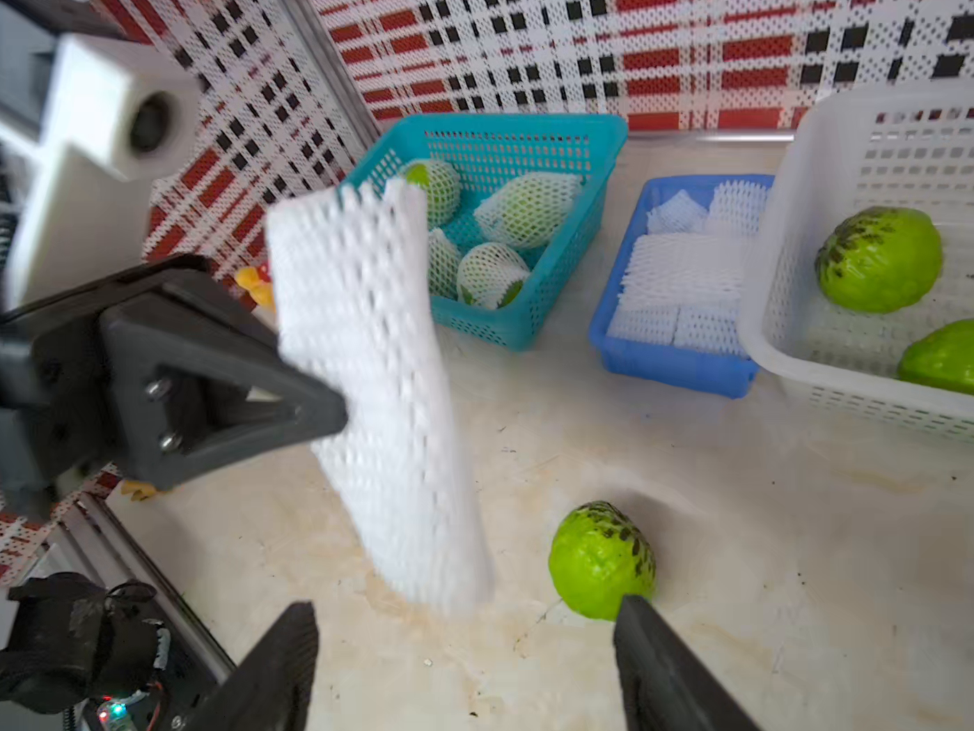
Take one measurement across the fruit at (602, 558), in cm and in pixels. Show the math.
Real size: about 6.8 cm
Opposite edges: (556, 589), (640, 533)
Size in the image = sqrt((640 - 556)^2 + (589 - 533)^2) = 101 px
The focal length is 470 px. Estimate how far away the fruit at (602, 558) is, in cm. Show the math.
Distance from the camera = focal length * real size / size in the image = 470 * 6.8 / 101 = 31.6 cm
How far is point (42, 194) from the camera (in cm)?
14.2
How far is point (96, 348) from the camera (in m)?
0.156
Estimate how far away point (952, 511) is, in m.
0.309
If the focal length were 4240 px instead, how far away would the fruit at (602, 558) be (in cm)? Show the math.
Distance from the camera = focal length * real size / size in the image = 4240 * 6.8 / 101 = 285.5 cm
